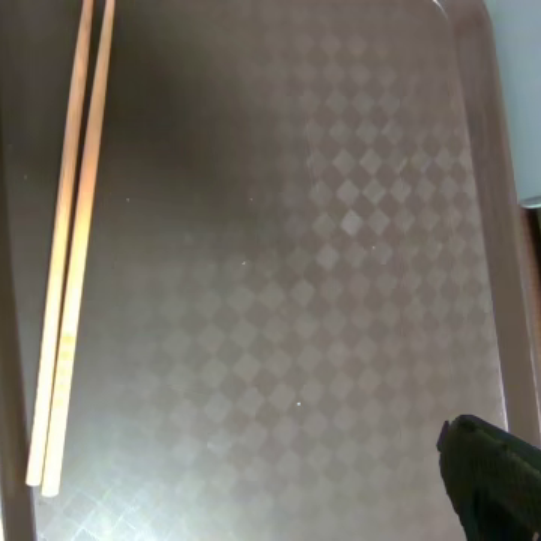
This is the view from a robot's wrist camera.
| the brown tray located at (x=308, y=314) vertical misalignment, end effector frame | Down 6.5 centimetres. |
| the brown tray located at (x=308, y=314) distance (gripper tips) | 17.8 centimetres. |
